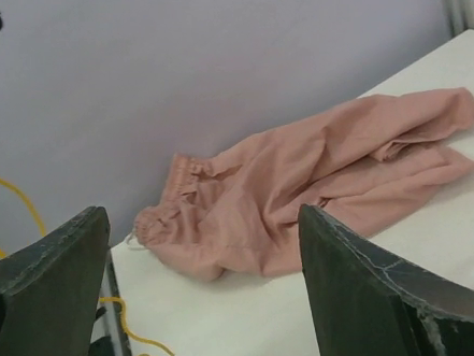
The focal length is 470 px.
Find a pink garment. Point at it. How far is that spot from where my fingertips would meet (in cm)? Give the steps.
Where the fingertips would meet: at (200, 213), depth: about 15.0 cm
Pink garment: at (354, 161), depth: about 62.0 cm
Forward = object depth - fingertip depth = 62.0 - 15.0 = 47.0 cm
Right of the fingertips: about 20.1 cm
Down from the fingertips: about -1.5 cm
Total distance = sqrt(forward^2 + right^2 + down^2) = sqrt(47.0^2 + 20.1^2 + (-1.5)^2) = 51.1 cm
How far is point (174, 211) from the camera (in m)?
0.666
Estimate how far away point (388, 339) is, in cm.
7.6
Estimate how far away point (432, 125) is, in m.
0.593
